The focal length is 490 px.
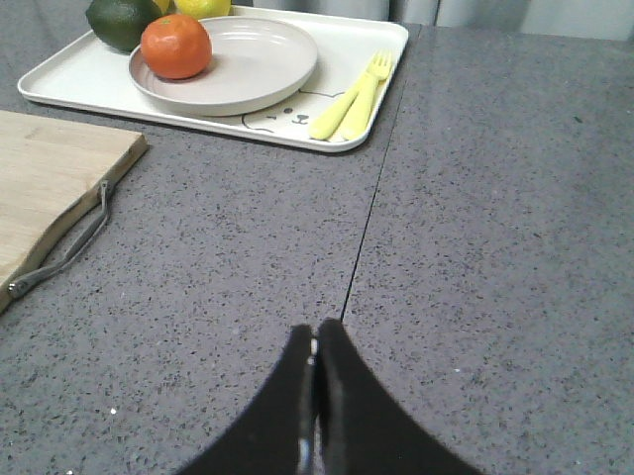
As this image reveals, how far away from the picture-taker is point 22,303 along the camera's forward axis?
1.090 ft

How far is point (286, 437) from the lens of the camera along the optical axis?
0.069 m

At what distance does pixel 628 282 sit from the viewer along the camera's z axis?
0.336 meters

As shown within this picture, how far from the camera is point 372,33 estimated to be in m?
0.611

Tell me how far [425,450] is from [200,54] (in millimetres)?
514

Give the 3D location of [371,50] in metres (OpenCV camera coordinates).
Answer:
(0.069, -0.208, 0.581)

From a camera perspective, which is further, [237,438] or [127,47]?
[127,47]

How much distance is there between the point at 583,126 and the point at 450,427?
13.43 inches

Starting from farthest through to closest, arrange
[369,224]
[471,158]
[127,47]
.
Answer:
[127,47] > [471,158] > [369,224]

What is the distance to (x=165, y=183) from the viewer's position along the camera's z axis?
41.9 centimetres

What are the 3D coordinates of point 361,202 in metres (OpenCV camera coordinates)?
(0.039, -0.019, 0.398)

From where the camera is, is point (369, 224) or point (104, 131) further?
point (104, 131)

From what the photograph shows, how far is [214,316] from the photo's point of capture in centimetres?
32.3

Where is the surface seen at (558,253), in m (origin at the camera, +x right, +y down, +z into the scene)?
(0.177, 0.020, 0.356)

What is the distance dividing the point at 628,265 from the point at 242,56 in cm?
44.6

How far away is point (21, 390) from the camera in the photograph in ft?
0.950

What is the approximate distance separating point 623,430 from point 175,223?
1.054ft

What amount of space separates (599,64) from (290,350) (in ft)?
1.966

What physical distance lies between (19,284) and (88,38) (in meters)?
0.394

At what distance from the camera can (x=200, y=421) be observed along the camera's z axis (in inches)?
10.79

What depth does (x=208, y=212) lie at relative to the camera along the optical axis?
394 millimetres

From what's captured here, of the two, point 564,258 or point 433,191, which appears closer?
point 564,258

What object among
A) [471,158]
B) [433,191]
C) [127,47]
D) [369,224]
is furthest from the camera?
[127,47]
